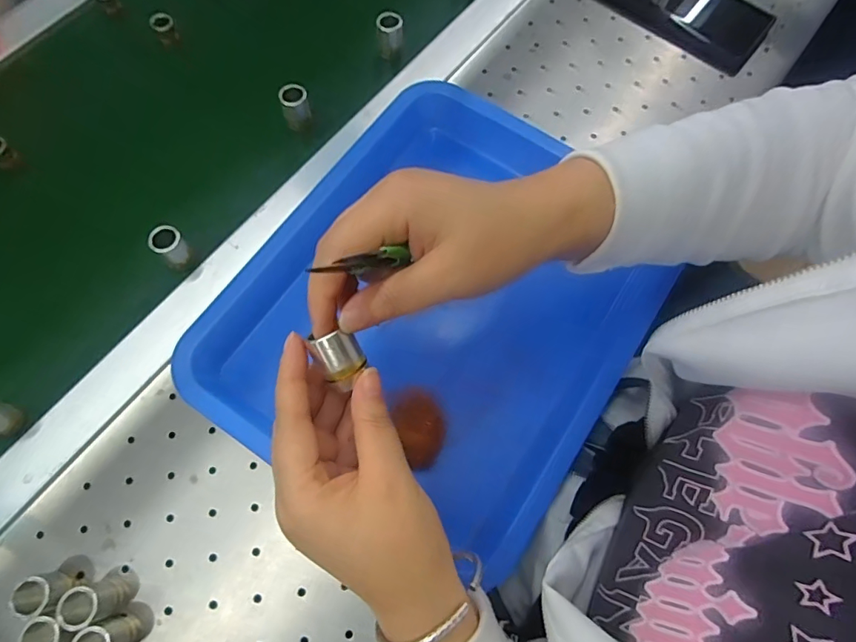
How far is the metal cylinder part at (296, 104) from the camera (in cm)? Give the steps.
Edges: (288, 83), (301, 130)
Real size ~ 4.2 cm
Apparent size = sqrt((301 - 288)**2 + (130 - 83)**2) = 49 px
Focal length ~ 470 px
Depth = focal length * real size / apparent size = 470 * 4.2 / 49 = 40.3 cm
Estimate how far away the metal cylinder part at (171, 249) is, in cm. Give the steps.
Edges: (151, 230), (189, 260)
Real size ~ 3.7 cm
Apparent size = sqrt((189 - 151)**2 + (260 - 230)**2) = 48 px
Depth = focal length * real size / apparent size = 470 * 3.7 / 48 = 36.2 cm
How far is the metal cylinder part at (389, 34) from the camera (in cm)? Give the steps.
Edges: (389, 10), (389, 58)
Real size ~ 4.5 cm
Apparent size = 58 - 10 = 48 px
Depth = focal length * real size / apparent size = 470 * 4.5 / 48 = 44.1 cm
